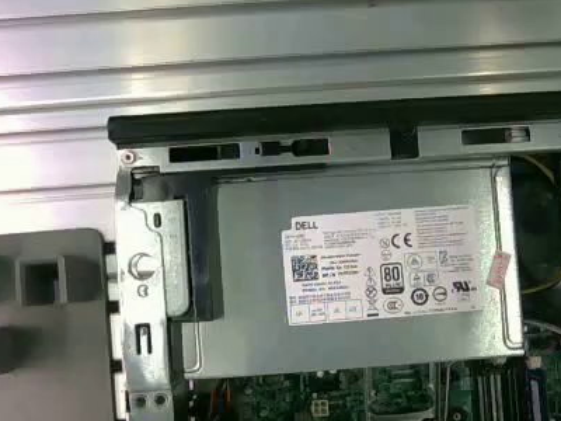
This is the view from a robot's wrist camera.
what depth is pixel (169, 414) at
Depth: 19.8 cm.
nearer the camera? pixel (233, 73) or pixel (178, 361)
Should be pixel (178, 361).
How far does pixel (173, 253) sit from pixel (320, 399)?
I'd say 18.5 cm.
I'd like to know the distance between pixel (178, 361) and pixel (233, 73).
They're about 23.7 cm apart.
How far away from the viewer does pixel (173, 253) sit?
20.7 cm.
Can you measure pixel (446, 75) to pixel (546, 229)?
Around 12.6 cm, point to point.
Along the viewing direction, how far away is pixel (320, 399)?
About 34.5 cm from the camera.
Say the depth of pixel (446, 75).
That's 39.1 cm.
